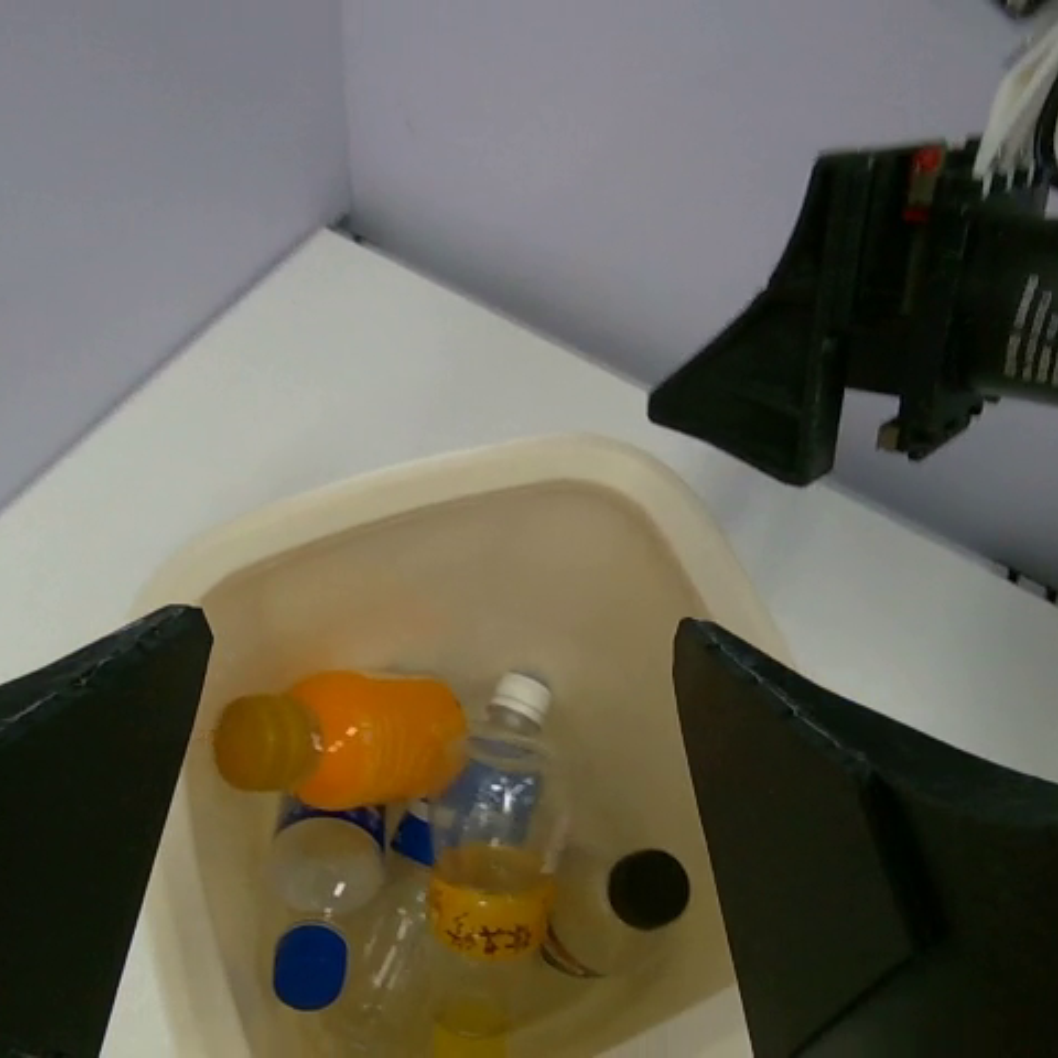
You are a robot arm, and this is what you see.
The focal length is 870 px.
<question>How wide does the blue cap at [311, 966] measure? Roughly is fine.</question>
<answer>29 millimeters.</answer>
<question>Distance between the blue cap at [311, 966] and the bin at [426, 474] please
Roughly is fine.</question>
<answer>208 millimeters.</answer>
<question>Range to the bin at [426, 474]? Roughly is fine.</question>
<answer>308 millimeters.</answer>
